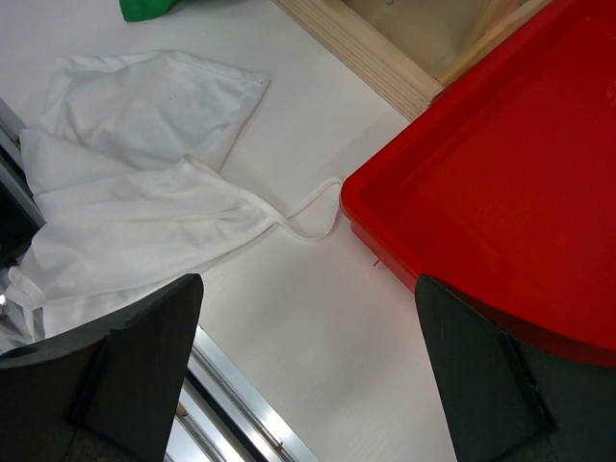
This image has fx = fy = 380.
distant one of the spot at 311,385, the spot at 168,382: the spot at 311,385
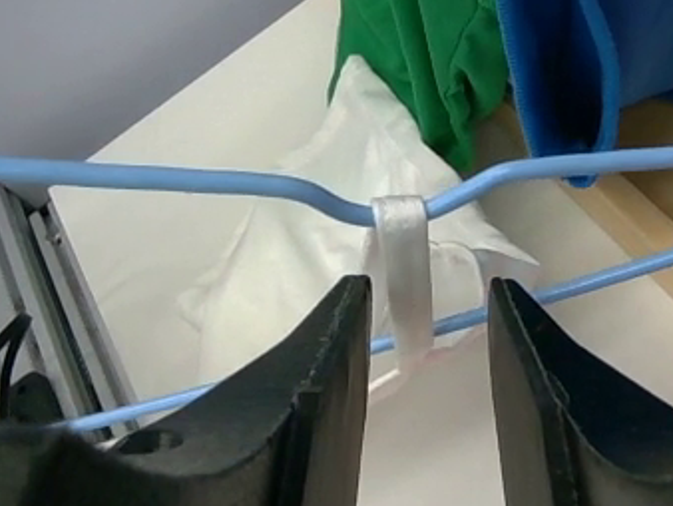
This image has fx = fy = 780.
distant one of the spot at 572,90, the spot at 30,140: the spot at 30,140
